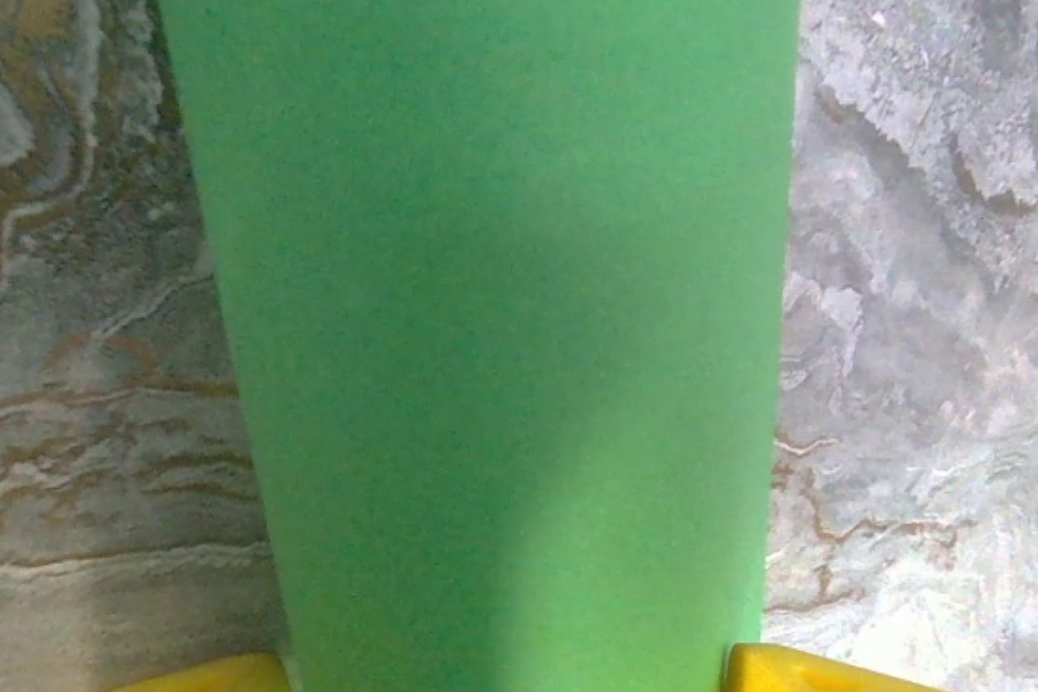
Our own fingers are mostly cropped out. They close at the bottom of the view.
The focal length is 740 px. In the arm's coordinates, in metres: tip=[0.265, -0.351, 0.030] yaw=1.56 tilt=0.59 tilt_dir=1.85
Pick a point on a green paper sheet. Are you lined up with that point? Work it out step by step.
Green paper sheet: at (492, 176)
Going straight down, the gripper lands at: (498, 688)
Offset right in the picture: about -0.009 m
Offset up in the picture: about 0.061 m
Picture right, in the arm's axes = (cos(yaw), sin(yaw)) = (cos(1.56), sin(1.56)) = (0.011, 1.000)
Picture up, in the arm's axes = (-sin(yaw), cos(yaw)) = (-1.000, 0.011)
Move = offset right * picture right + offset up * picture up = -0.009 * (0.011, 1.000) + 0.061 * (-1.000, 0.011) = (-0.061, -0.008) m
Goal = tip + move = (0.265, -0.351) + (-0.061, -0.008) = (0.204, -0.359) m
Distance to move = sqrt((-0.061)^2 + (-0.008)^2) = 0.062 m
Lined up (within 0.02 m)? 0.062 >= 0.02, so no
